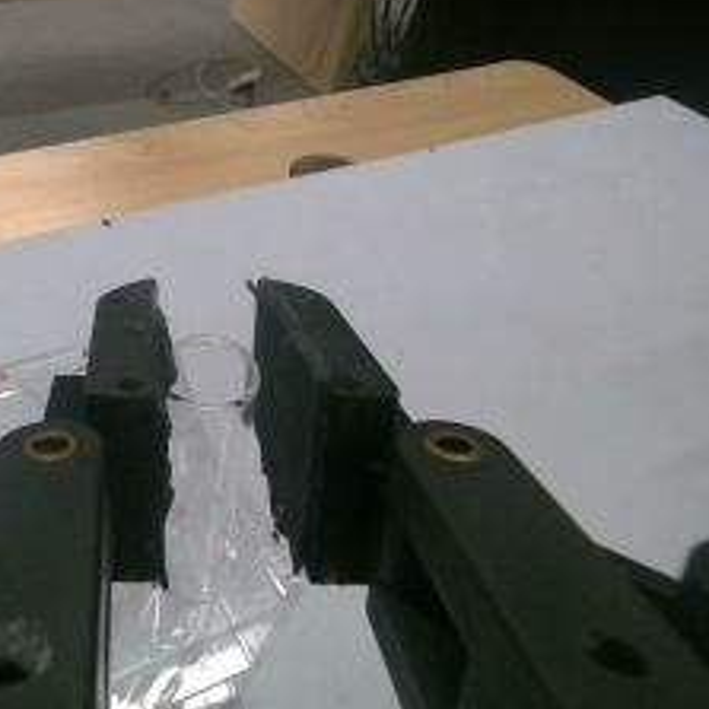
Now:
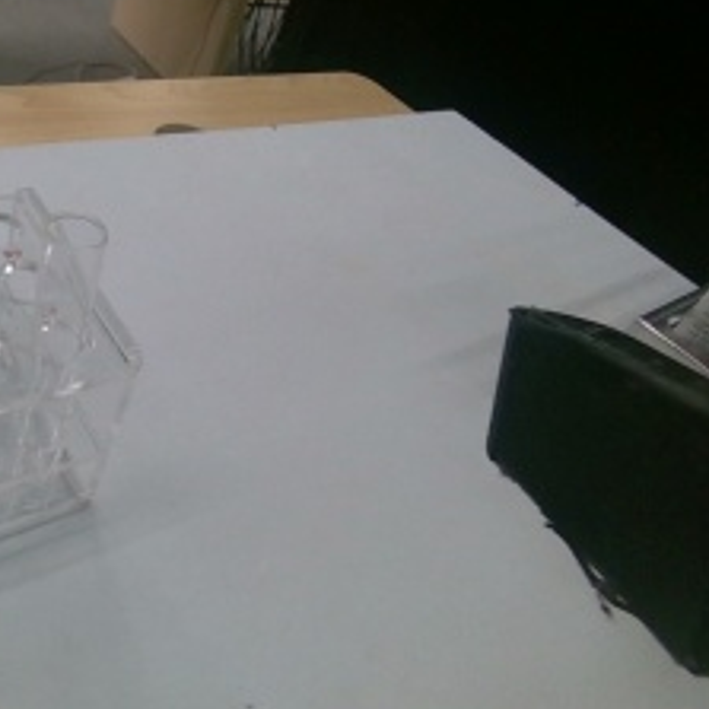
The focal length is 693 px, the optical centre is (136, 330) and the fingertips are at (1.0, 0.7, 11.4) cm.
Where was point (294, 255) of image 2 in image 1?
[475, 321]
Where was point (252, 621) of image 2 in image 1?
out of view
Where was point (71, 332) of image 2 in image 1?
[207, 544]
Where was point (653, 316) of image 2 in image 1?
out of view
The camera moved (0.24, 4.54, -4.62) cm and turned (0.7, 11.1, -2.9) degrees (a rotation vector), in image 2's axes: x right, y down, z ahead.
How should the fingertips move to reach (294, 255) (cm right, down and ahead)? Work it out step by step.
In image 1: (475, 321)
Lens distortion: small
With the camera's turn undone = (475, 321) rotated by (-0.7, -11.1, 2.9) degrees = (321, 343)
Parallax in y = 343 - 255 = 88 px
Pixels from centre = 343 - 330 = 13 px
Depth = (focal length * move down - pixels from centre * move ahead) / parallax = (693 * 4.54 - 13 * (-4.62)) / 88 = (3146.22 - (-60.06)) / 88 = 3206.28 / 88 = 36.4 cm
Right of the camera = (x - centre x) * depth / focal length = (294 - 136) * 36.4 / 693 = 8.3 cm
Down from the camera = (y - centre y) * depth / focal length = (255 - 330) * 36.4 / 693 = -3.9 cm
From the fingertips = (right, down, depth) - fingertips = (8.3, -3.9, 36.4) - (1.0, 0.7, 11.4) = (7.3, -4.6, 25.0) cm
Is that point where the fingertips would close? no
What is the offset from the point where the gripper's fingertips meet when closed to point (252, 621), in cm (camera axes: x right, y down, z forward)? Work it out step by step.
In image 1: out of view, so can't triangulate
Depth: about 21.7 cm
Right of the camera = (x - centre x) * depth / focal length = (252 - 136) * 21.7 / 693 = 3.6 cm
Down from the camera = (y - centre y) * depth / focal length = (621 - 330) * 21.7 / 693 = 9.1 cm
From the fingertips = (right, down, depth) - fingertips = (3.6, 9.1, 21.7) - (1.0, 0.7, 11.4) = (2.6, 8.4, 10.3) cm
Is that point where the fingertips would close? no
